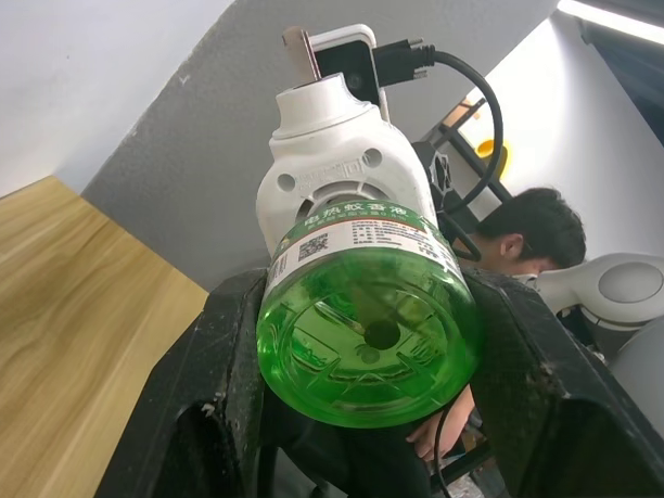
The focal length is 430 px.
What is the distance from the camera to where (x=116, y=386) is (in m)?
0.391

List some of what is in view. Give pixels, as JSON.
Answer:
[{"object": "white printed label band", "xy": [354, 235]}]

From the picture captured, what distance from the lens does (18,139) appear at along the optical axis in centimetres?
37.3

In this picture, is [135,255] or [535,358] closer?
[535,358]

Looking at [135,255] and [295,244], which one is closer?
[295,244]

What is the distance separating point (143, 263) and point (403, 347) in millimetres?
535

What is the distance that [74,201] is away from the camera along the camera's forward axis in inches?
20.91

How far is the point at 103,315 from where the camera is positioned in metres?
0.439

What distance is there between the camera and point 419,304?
78mm

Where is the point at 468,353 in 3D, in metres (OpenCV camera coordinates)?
(0.026, 0.020, 0.081)

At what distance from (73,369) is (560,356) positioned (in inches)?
16.19

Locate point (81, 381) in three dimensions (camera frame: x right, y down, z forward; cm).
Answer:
(-21.7, 11.5, 36.8)

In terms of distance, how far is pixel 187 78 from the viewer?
65.3 centimetres

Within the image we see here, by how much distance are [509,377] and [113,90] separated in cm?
54.3

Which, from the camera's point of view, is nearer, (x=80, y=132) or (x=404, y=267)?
(x=404, y=267)

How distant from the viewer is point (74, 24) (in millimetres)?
303

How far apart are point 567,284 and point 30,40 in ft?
1.333

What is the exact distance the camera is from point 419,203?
0.145 meters
